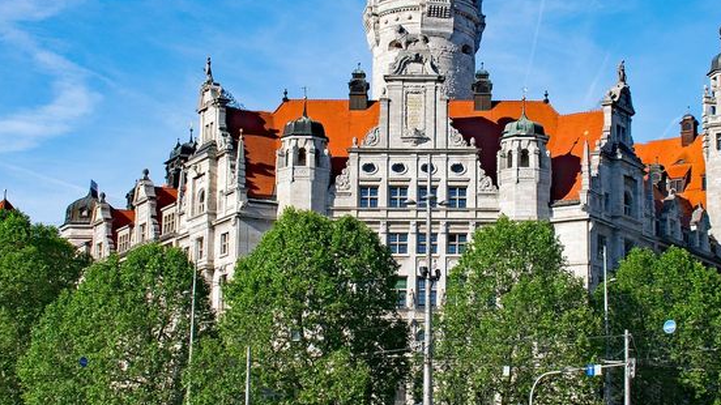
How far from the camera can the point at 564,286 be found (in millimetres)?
72551

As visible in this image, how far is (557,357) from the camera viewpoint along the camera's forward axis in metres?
69.9

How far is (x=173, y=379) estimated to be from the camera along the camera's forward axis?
75936 millimetres

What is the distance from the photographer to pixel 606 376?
72479 mm

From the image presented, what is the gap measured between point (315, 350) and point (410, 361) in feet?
20.3

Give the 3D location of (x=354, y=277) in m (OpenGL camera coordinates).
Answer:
(-0.32, -4.23, -72.22)

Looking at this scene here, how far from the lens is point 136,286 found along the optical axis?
257 ft

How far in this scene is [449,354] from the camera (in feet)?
236

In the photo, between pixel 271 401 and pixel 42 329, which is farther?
pixel 42 329

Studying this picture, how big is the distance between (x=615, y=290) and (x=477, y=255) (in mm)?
9587

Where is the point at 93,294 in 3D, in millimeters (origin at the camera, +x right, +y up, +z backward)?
(-16146, -5559, -78564)

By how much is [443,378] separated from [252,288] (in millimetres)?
11779

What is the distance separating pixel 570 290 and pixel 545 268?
2.43 m

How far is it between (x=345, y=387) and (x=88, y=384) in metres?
17.5

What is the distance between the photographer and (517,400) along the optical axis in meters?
70.3

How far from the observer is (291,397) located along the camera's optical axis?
68562 millimetres

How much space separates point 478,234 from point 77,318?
2455cm

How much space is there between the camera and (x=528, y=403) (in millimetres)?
70852

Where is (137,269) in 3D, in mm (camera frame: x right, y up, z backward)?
(-13548, -4086, -78861)
